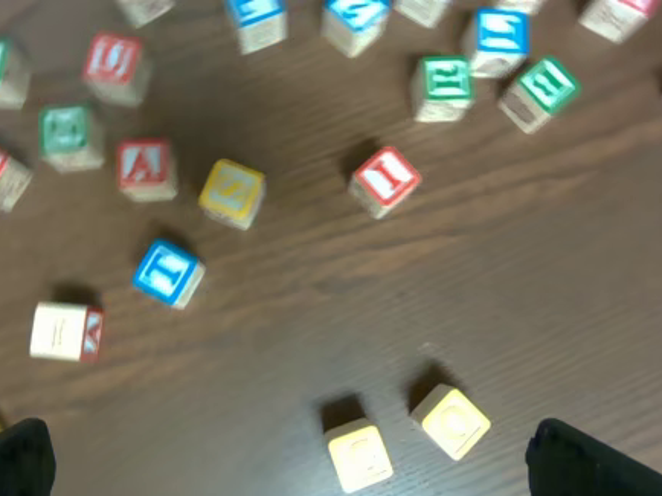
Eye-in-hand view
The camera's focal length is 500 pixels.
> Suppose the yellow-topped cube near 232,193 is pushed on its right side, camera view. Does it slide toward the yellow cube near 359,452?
no
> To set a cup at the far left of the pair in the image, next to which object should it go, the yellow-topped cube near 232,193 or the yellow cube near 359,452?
the yellow-topped cube
